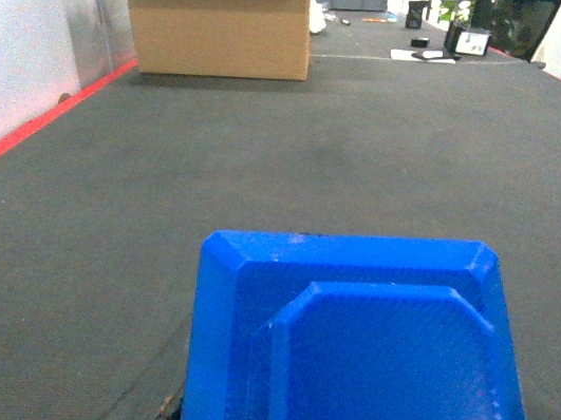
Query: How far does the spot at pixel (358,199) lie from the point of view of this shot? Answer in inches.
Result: 23.7
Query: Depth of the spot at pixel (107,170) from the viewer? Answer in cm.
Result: 67.1
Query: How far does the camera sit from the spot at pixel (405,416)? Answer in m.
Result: 0.062
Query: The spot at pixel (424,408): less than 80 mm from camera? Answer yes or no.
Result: Yes.
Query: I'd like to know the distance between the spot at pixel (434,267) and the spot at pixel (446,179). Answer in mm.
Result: 650
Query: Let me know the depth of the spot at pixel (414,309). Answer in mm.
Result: 61
